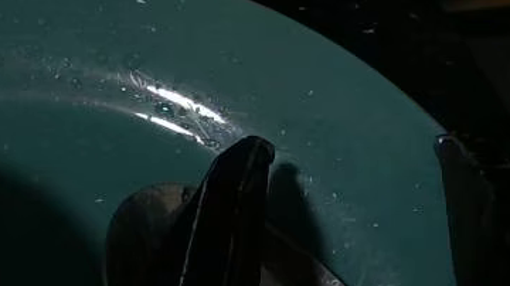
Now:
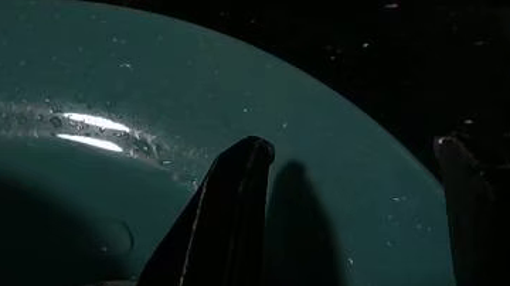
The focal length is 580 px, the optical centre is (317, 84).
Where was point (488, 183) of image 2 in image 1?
on the gripper
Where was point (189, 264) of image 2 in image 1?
on the gripper
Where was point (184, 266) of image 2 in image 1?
on the gripper
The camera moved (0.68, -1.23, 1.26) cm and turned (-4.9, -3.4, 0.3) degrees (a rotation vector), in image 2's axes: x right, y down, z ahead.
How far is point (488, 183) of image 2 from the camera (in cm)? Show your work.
Same point in image 1: it moves with the camera, so can't triangulate
Estimated depth ≈ 8.7 cm
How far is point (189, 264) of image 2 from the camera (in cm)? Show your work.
Same point in image 1: it moves with the camera, so can't triangulate
Estimated depth ≈ 7.3 cm
